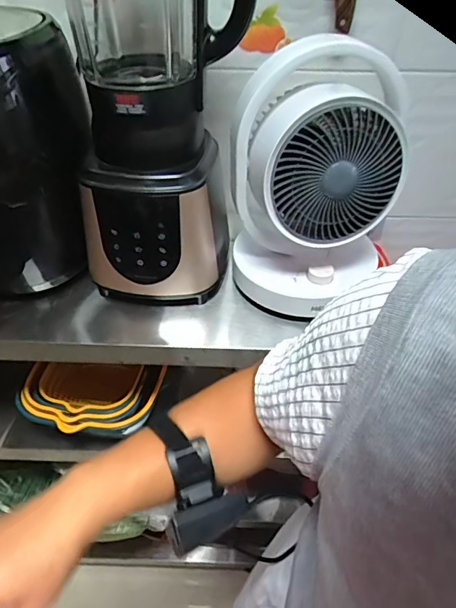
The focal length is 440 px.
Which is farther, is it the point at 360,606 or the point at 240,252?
the point at 240,252

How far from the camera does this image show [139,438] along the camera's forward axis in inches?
14.96

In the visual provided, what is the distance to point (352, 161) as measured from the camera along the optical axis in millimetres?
500

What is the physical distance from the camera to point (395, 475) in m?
0.195

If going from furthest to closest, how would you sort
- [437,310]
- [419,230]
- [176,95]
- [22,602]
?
[419,230] > [176,95] > [22,602] > [437,310]

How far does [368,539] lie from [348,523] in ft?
0.043

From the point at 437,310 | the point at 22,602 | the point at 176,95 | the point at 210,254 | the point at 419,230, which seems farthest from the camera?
the point at 419,230

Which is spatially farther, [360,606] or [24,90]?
[24,90]

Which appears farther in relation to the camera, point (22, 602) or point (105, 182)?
point (105, 182)

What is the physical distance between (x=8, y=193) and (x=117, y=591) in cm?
105.7

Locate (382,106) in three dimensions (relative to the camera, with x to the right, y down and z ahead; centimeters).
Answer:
(16.3, -20.8, 46.3)

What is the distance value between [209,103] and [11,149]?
301 millimetres

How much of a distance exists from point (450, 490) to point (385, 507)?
0.109 feet

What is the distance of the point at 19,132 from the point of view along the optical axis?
0.523m

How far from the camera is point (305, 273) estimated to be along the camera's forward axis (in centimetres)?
60.1

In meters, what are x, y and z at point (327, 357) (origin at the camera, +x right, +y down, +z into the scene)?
(0.056, 0.030, 0.248)

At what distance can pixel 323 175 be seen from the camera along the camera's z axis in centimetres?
49.1

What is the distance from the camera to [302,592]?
1.140 ft

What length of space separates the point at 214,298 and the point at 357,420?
444mm

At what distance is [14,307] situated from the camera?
0.636 m

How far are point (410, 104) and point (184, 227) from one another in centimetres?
42.1

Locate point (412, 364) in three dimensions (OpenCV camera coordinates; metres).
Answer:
(0.079, 0.026, 0.188)

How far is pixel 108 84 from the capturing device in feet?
1.559
